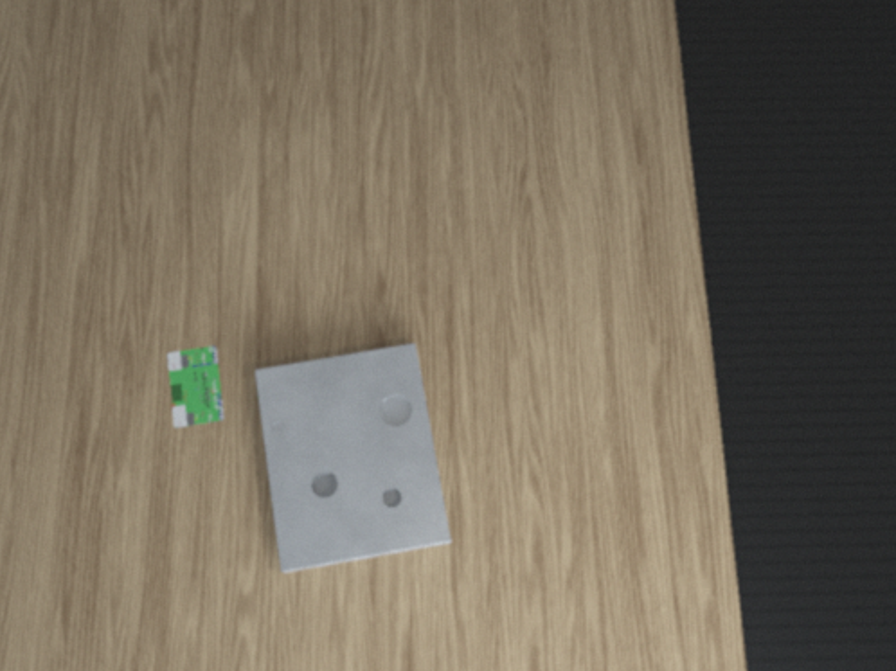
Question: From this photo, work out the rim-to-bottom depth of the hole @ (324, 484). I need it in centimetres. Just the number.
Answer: 2.2

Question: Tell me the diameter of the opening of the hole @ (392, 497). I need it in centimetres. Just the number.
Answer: 2.0

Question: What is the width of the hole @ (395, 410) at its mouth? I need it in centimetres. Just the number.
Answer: 3.4

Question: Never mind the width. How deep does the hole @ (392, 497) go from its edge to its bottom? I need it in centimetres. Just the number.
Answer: 1.6

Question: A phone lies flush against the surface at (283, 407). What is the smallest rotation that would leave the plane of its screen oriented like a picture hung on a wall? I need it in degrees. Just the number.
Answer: 90

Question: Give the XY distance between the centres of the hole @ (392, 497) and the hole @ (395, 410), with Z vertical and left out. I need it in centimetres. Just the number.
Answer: 9.2

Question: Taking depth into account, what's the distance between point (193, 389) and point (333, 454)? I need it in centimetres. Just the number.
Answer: 17.9

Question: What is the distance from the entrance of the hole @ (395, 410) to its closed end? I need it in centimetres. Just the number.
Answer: 0.5

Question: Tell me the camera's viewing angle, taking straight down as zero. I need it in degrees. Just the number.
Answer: 18

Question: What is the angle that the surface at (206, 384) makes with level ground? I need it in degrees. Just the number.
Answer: 0

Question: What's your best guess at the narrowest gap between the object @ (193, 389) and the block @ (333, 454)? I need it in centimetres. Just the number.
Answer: 4.5

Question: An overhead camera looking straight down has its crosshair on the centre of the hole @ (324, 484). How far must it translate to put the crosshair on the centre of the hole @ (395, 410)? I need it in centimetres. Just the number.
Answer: 10.7

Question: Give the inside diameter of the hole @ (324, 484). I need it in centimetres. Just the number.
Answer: 2.7

